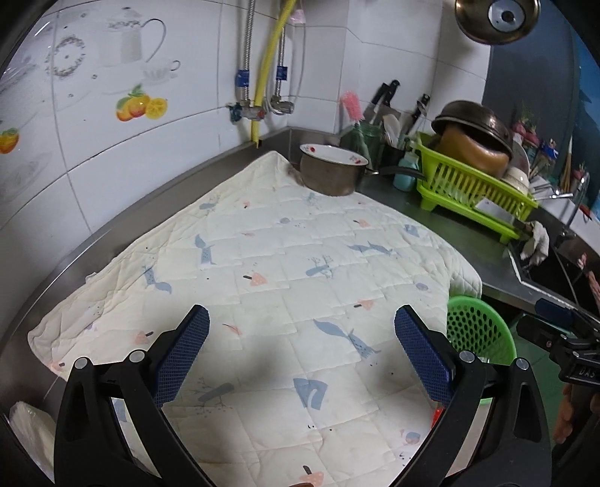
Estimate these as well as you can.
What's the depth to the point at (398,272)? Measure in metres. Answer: 0.397
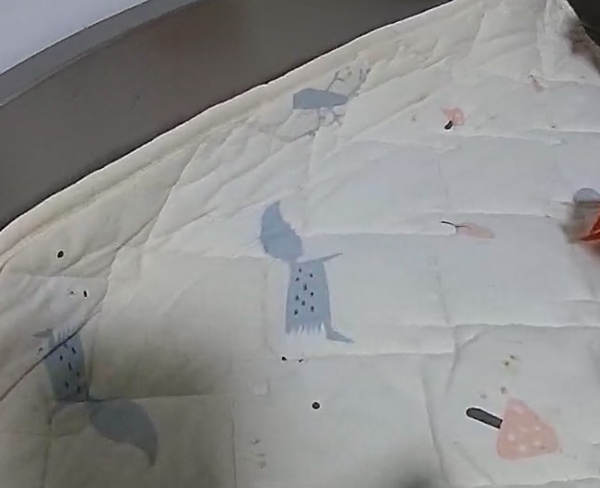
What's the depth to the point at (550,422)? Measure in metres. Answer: 0.203
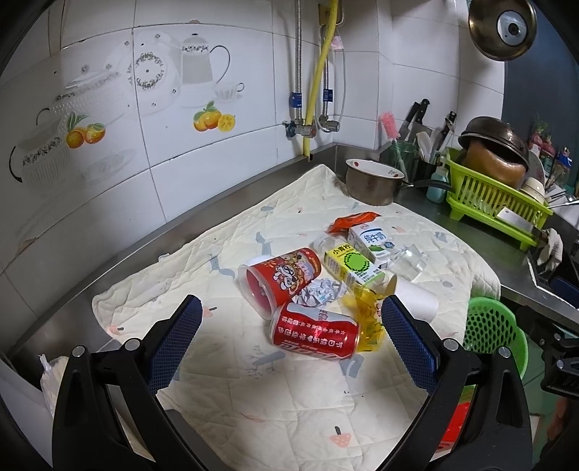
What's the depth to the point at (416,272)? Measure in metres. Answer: 0.398
